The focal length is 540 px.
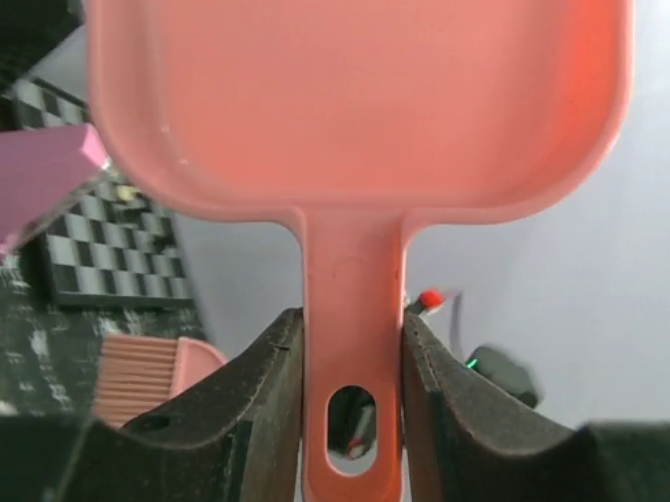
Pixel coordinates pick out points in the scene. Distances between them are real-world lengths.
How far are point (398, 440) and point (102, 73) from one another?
12.1cm

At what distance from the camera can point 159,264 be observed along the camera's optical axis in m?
0.860

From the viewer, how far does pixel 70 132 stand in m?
0.458

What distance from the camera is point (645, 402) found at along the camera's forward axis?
86.5 centimetres

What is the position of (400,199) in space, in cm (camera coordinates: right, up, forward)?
(1.8, 1.4, 15.1)

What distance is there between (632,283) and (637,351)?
11.5 centimetres

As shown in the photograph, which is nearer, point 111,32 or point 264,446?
point 264,446

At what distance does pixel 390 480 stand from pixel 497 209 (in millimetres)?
74

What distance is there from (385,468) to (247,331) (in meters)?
0.877

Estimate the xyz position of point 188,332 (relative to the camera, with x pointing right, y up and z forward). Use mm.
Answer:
(-246, -138, 916)

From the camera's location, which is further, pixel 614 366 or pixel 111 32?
pixel 614 366

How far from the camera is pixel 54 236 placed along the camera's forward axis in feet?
2.119

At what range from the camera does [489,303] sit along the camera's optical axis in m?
0.905

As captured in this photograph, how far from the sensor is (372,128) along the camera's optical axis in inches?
6.04

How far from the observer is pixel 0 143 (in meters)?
0.469

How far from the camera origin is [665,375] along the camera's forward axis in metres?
0.863
